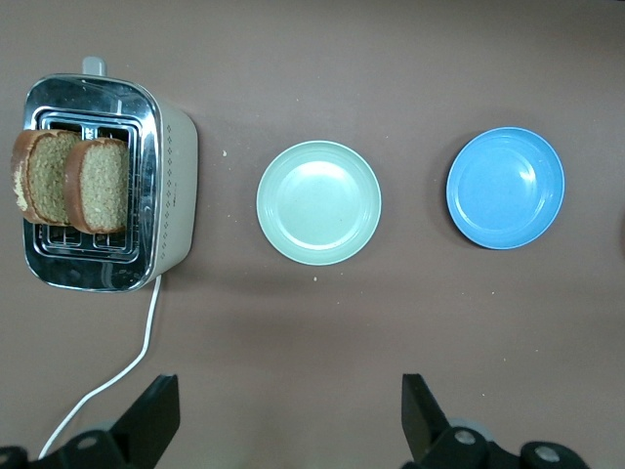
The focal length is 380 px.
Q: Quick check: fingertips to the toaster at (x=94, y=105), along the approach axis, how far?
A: Roughly 27.3 centimetres.
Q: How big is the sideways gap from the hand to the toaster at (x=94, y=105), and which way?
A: Left by 23.9 centimetres.
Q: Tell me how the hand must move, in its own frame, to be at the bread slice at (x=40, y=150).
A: Left by 28.0 centimetres; up by 13.3 centimetres; forward by 24.2 centimetres.
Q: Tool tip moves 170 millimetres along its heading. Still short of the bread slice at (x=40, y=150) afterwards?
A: Yes.
